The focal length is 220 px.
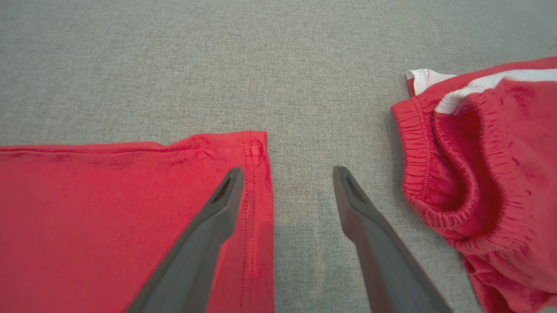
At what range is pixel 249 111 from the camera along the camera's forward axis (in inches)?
6.56

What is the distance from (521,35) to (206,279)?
1.261ft

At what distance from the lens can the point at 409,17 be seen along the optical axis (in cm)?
22.2

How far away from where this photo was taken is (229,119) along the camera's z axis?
0.535 feet

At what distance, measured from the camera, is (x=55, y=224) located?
5.06 inches

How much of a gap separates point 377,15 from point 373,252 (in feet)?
0.774

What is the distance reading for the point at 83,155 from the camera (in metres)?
0.135

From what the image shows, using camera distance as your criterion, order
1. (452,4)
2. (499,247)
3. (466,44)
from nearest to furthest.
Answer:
(499,247) → (466,44) → (452,4)

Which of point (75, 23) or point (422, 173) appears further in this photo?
point (75, 23)

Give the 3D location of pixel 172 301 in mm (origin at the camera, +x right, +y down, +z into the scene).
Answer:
(-25, 35, 53)

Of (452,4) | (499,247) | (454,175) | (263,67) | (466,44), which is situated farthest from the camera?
(452,4)

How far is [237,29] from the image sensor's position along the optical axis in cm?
19.2

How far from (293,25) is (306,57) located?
38 mm

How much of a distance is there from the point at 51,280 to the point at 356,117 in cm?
22.3

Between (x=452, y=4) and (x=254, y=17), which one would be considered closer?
(x=254, y=17)

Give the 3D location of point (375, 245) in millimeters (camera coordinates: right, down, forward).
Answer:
(30, 28, 70)

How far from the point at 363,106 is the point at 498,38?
0.197 metres

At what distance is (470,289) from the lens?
14.5 cm

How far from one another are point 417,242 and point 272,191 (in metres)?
0.103

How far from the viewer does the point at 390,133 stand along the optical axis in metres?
0.172

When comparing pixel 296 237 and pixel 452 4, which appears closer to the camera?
pixel 296 237

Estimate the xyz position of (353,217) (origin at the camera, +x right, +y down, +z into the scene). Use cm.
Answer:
(2.8, 2.2, 8.2)

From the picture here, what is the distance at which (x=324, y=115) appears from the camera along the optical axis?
171 millimetres
